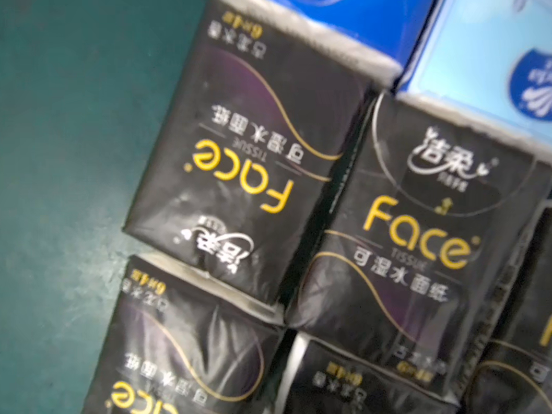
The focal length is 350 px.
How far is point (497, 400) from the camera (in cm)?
9.1
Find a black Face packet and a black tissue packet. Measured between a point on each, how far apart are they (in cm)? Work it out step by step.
Black Face packet: pixel (194, 339), depth ≈ 9.4 cm
Black tissue packet: pixel (441, 198), depth ≈ 8.6 cm
Gap across the image ≈ 7.1 cm
Depth gap = 9.4 - 8.6 = 0.8 cm
Distance = √(gap across the image² + depth gap²) = √(7.1² + 0.8²) = 7.1 cm
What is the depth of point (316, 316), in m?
0.091
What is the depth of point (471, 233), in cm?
8.6
